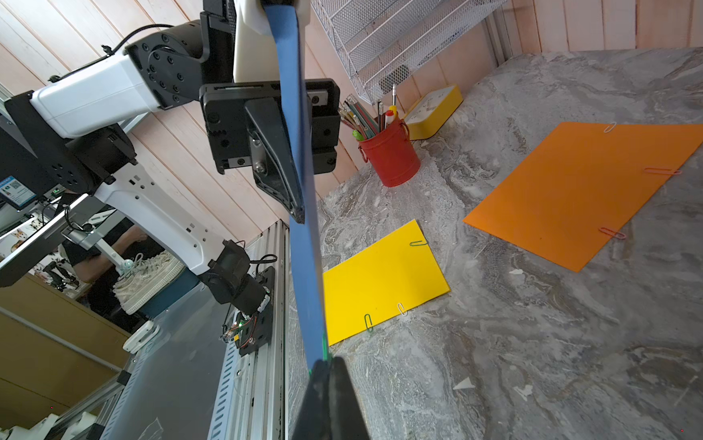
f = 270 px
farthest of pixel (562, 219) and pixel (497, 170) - Pixel (497, 170)
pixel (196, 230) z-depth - 435 millimeters
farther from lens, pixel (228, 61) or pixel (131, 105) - Pixel (131, 105)
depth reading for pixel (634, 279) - 263 millimeters
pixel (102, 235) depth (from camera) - 774 millimeters
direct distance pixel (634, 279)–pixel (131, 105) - 522 millimeters
